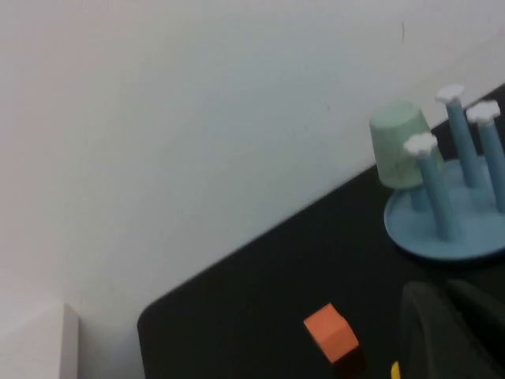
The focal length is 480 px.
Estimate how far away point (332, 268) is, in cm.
65.7
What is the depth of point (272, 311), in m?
0.64
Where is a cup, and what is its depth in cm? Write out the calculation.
Pixel: (398, 145)
Edge pixels: (395, 101), (410, 188)
Span in the image = sqrt((410 - 395)^2 + (188 - 101)^2) = 88 px
True span: about 11.2 cm
Distance from the camera = focal length * true span / span in the image = 480 * 11.2 / 88 = 61.1 cm
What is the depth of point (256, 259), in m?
0.75
